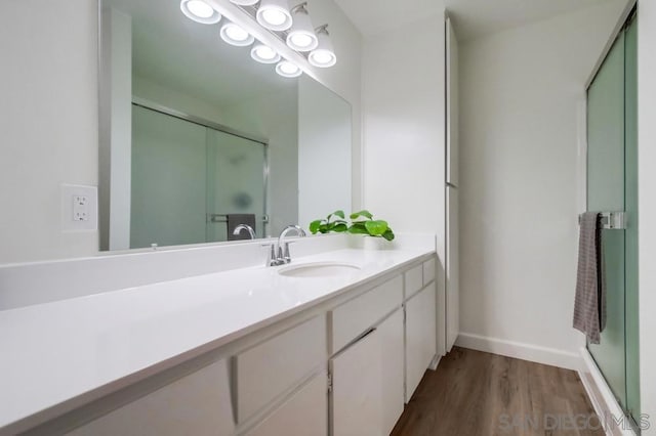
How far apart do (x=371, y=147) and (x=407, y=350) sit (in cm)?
143

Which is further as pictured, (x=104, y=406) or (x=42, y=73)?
(x=42, y=73)

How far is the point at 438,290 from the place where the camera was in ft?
6.42

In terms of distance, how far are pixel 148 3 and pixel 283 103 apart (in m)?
0.70

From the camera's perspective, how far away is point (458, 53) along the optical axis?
7.69 feet

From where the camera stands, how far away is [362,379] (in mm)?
987

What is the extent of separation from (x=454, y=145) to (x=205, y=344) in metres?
2.09

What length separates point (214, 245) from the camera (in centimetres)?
113

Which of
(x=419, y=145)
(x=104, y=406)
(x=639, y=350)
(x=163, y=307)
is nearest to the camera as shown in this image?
(x=104, y=406)

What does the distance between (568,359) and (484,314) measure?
0.54 meters

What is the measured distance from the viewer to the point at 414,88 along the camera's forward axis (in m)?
2.04

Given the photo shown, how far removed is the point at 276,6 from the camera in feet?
4.04

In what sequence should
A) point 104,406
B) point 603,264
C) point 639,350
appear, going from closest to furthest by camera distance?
point 104,406 → point 639,350 → point 603,264

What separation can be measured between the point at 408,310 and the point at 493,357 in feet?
3.87

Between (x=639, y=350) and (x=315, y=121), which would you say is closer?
(x=639, y=350)

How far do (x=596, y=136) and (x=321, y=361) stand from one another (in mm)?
2020

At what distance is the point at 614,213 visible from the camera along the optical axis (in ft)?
4.34

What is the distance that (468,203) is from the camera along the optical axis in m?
2.28

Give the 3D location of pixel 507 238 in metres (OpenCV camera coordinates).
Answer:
(1.33, 0.16, 2.15)

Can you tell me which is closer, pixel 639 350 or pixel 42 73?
pixel 42 73

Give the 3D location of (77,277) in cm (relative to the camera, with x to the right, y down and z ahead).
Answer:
(-64, 15, 75)

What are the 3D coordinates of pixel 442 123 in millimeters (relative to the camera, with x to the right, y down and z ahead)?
(763, -633, 1936)

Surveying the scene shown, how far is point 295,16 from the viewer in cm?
141
